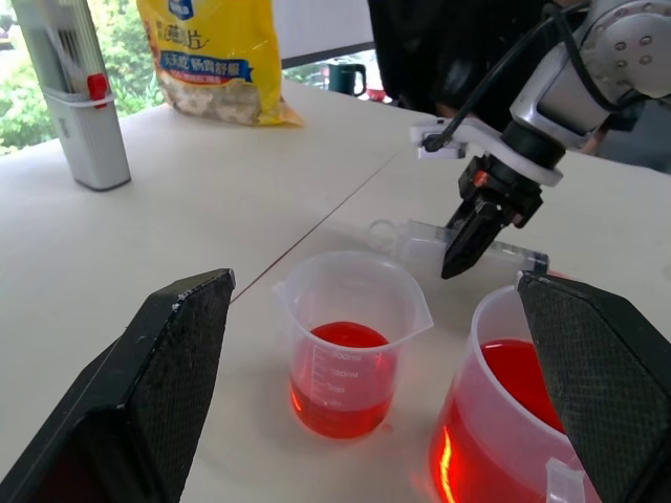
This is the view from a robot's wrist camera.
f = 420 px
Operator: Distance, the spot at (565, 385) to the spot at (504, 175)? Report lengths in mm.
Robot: 239 millimeters
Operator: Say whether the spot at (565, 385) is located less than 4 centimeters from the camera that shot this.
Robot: no
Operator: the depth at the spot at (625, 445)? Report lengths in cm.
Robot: 6.3 centimeters
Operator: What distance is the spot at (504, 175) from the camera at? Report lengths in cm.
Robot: 29.0 centimeters
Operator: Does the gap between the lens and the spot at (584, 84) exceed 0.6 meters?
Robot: no
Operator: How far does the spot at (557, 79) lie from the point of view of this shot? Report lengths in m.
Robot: 0.262 meters
